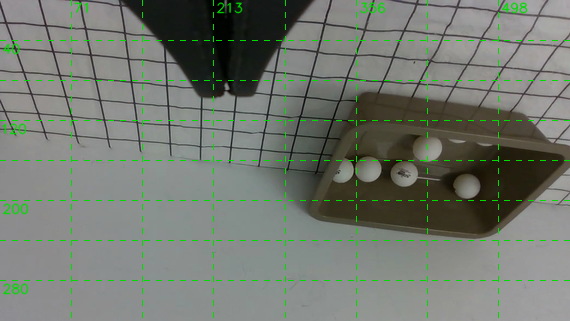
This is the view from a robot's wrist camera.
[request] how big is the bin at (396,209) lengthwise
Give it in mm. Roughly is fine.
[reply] 310 mm
